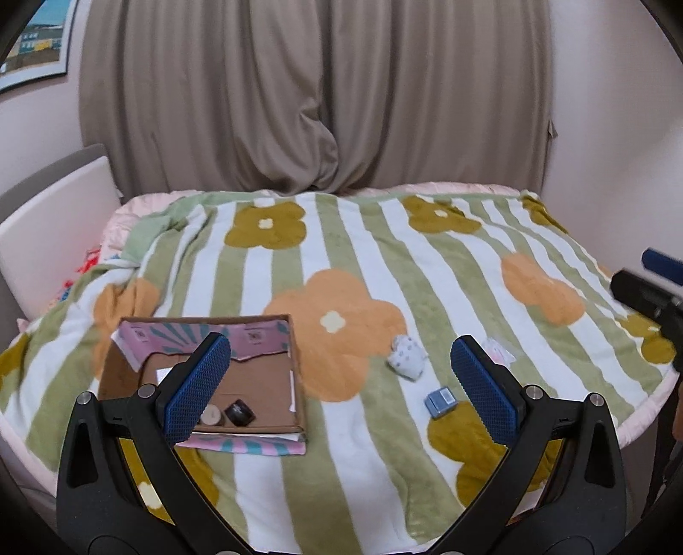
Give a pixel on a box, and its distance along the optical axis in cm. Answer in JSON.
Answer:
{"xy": [256, 380], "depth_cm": 37.2}

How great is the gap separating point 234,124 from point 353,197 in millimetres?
533

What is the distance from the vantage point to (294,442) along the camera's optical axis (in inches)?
11.11

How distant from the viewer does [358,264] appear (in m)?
0.626

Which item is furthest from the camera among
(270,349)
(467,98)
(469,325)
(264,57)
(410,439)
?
(467,98)

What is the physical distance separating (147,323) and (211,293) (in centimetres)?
19.8

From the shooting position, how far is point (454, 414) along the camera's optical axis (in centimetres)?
32.4

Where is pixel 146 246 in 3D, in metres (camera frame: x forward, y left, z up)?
(0.564, 0.530, 0.039)

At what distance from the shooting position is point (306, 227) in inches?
29.58

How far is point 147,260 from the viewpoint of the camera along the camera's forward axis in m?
0.531

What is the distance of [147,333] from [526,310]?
0.758 meters

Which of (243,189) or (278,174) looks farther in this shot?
(243,189)

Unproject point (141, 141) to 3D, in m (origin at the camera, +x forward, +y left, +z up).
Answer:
(0.813, 0.884, 0.523)

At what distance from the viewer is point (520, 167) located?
1.076 m

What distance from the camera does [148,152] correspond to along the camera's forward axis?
0.851m

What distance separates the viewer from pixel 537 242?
2.221ft

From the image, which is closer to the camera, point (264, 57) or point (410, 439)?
point (410, 439)

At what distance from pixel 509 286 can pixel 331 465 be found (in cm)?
52.0
